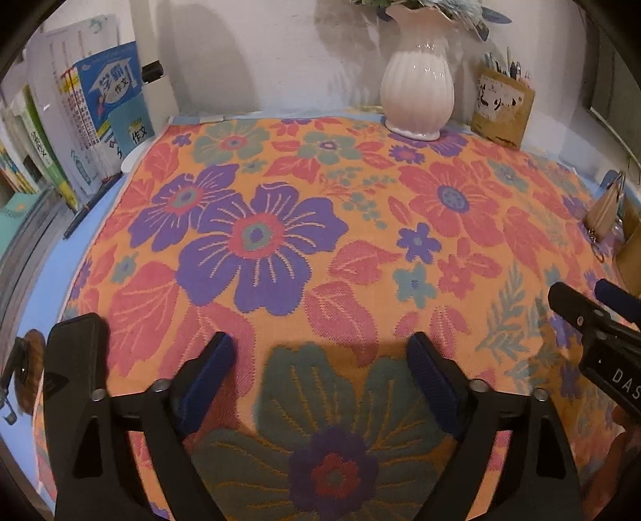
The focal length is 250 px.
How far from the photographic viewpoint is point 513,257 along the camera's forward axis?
0.139m

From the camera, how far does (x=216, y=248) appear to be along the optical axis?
14.9 cm

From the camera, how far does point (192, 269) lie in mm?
139

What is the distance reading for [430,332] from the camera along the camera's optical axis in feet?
0.370

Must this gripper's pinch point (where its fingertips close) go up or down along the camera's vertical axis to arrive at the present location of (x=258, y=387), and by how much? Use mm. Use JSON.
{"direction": "down", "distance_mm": 19}

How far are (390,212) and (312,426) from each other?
0.465ft

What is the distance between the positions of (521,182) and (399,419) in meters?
0.288

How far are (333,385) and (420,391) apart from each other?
4.0 centimetres

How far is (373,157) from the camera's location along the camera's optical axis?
0.214m

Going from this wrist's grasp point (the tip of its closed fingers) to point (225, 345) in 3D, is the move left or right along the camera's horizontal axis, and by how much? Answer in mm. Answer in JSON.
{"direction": "left", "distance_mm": 41}

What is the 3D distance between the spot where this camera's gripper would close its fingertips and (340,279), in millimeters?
31

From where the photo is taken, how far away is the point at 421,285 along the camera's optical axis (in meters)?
0.129

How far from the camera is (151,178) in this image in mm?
208

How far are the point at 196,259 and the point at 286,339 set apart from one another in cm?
8.0

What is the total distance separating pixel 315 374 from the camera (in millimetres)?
103

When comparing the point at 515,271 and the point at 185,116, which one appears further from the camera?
the point at 185,116

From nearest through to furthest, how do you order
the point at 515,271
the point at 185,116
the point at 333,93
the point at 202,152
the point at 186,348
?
the point at 186,348 → the point at 515,271 → the point at 202,152 → the point at 185,116 → the point at 333,93

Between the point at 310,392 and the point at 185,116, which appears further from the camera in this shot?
the point at 185,116

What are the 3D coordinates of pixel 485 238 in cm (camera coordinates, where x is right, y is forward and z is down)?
(12.4, 15.1, -2.1)

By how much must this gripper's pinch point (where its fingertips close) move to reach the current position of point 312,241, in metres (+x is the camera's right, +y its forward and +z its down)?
(-0.003, 0.020, -0.051)

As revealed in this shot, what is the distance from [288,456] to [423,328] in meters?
0.088

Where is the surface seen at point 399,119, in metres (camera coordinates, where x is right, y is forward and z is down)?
(0.093, 0.234, -0.169)

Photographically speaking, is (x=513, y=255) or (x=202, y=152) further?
(x=202, y=152)

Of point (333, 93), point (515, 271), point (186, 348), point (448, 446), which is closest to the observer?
point (448, 446)

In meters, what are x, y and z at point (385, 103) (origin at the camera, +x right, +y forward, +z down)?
(0.079, 0.235, -0.191)

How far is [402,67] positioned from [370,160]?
12.2 centimetres

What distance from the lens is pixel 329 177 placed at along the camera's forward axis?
0.192 meters
